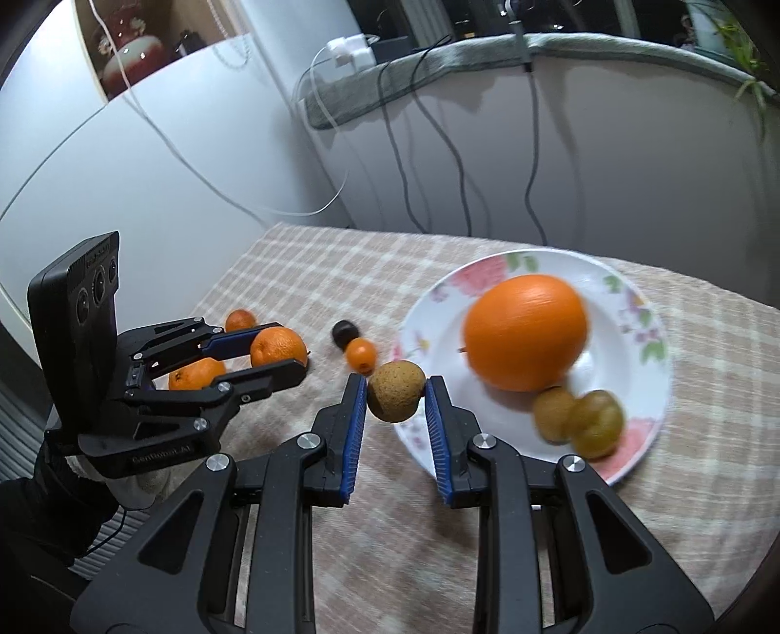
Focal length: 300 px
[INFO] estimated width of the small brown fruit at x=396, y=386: 0.8 inches
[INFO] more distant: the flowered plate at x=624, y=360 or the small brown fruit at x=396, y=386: the flowered plate
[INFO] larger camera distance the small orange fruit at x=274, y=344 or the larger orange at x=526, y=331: the small orange fruit
